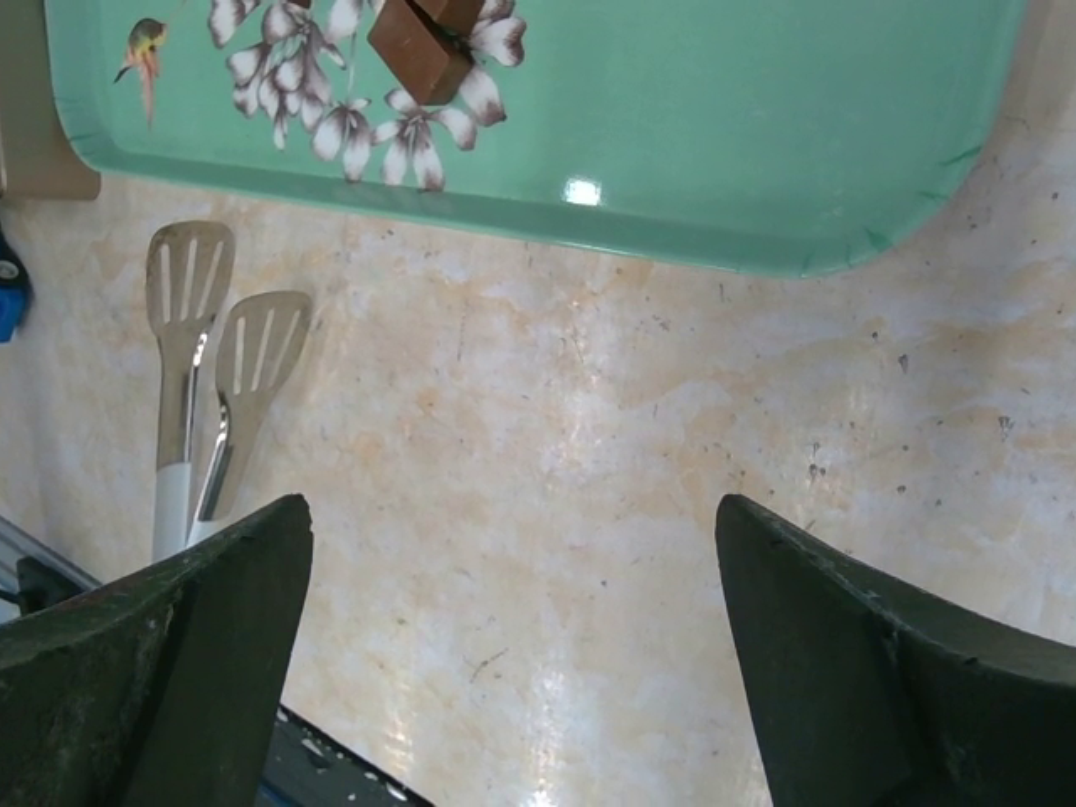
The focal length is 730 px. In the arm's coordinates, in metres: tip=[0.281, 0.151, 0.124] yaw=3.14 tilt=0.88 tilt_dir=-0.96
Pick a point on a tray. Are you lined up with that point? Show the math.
Tray: pixel (743, 135)
Spot straight below the gripper: (710, 421)
Offset right in the picture ~ 0.009 m
Offset up in the picture ~ 0.088 m
Picture right, in the arm's axes = (cos(yaw), sin(yaw)) = (cos(3.14), sin(3.14)) = (-1.000, 0.002)
Picture up, in the arm's axes = (-sin(yaw), cos(yaw)) = (-0.002, -1.000)
Move = offset right * picture right + offset up * picture up = 0.009 * (-1.000, 0.002) + 0.088 * (-0.002, -1.000) = (-0.009, -0.088) m
Goal = tip + move = (0.281, 0.151) + (-0.009, -0.088) = (0.272, 0.063) m
Length of the move = sqrt((-0.009)**2 + (-0.088)**2) = 0.088 m
Lined up (within 0.02 m)? 0.088 >= 0.02, so no
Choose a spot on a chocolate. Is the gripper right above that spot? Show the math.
Chocolate: pixel (421, 54)
Spot straight below the gripper: (710, 421)
Offset right in the picture ~ -0.099 m
Offset up in the picture ~ 0.122 m
Picture right, in the arm's axes = (cos(yaw), sin(yaw)) = (cos(3.14), sin(3.14)) = (-1.000, 0.002)
Picture up, in the arm's axes = (-sin(yaw), cos(yaw)) = (-0.002, -1.000)
Move = offset right * picture right + offset up * picture up = -0.099 * (-1.000, 0.002) + 0.122 * (-0.002, -1.000) = (0.099, -0.122) m
Goal = tip + move = (0.281, 0.151) + (0.099, -0.122) = (0.380, 0.029) m
Length of the move = sqrt(0.099**2 + (-0.122)**2) = 0.157 m
Lined up (within 0.02 m)? 0.157 >= 0.02, so no
